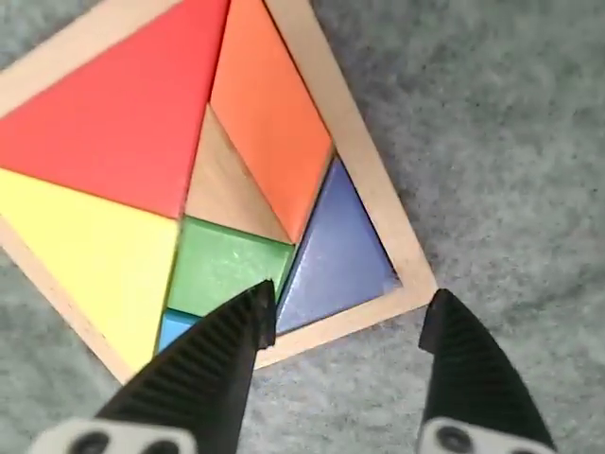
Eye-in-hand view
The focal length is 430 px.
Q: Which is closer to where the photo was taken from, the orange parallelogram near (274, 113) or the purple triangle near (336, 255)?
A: orange parallelogram
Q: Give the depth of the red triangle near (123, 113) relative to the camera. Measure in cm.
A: 12.7
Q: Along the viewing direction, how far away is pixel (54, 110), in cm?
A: 12.9
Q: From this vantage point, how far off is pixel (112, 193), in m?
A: 0.138
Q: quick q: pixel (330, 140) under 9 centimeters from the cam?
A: no
